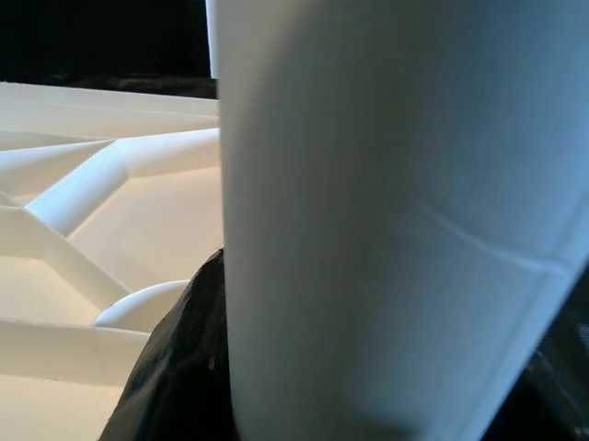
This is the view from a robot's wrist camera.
The spot at x=133, y=259 lies at roughly 178 millimetres from the camera.
Comparing how far the spot at x=133, y=156 and the spot at x=430, y=285 are from the camera, the farther is the spot at x=133, y=156.
A straight line from the spot at x=133, y=156 to the spot at x=481, y=53 would be 269 millimetres long.
